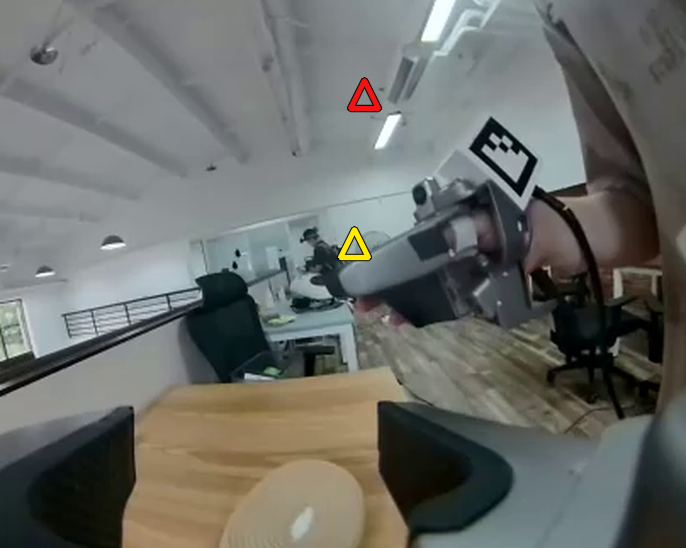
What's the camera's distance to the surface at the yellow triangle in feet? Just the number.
18.9
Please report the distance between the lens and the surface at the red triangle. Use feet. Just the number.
12.4
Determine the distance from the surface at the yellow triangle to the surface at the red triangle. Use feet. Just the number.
9.7
